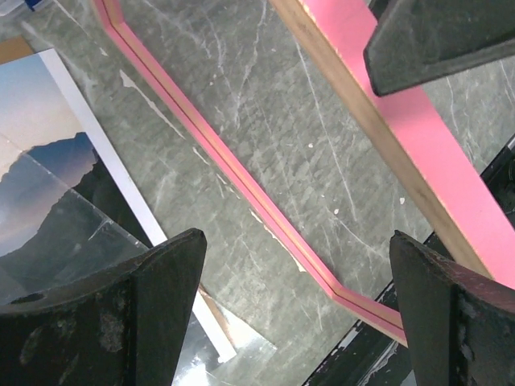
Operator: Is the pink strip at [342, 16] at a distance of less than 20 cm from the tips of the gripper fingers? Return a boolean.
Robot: True
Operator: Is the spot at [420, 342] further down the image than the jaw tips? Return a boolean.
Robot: True
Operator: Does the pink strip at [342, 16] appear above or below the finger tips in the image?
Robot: Above
